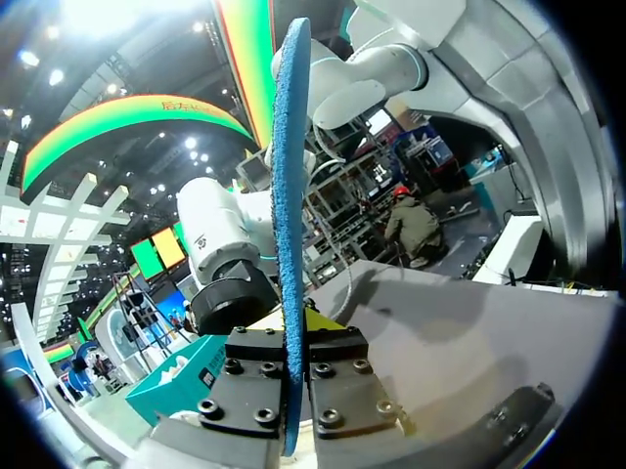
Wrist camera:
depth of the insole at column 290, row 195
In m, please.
Estimated at 0.063 m.
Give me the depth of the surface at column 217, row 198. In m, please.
0.294 m from the camera.
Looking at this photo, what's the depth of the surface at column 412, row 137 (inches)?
About 159.0 in.
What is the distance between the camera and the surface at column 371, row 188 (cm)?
It's roughly 254.7 cm from the lens.
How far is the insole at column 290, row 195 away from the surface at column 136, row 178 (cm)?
~642.2 cm
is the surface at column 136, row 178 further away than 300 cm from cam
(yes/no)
yes
